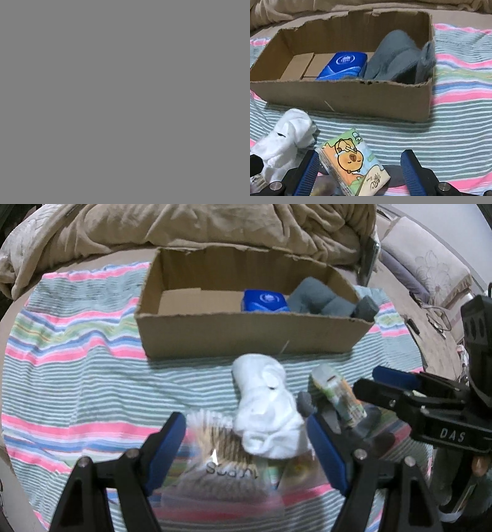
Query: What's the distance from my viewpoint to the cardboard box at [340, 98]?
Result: 6.8 inches
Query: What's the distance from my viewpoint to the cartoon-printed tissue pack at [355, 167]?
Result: 5.4 inches
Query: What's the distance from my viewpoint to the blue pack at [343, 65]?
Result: 8.8 inches
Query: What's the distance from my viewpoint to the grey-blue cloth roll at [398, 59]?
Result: 6.6 inches
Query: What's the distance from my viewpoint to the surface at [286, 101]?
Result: 8.6 inches
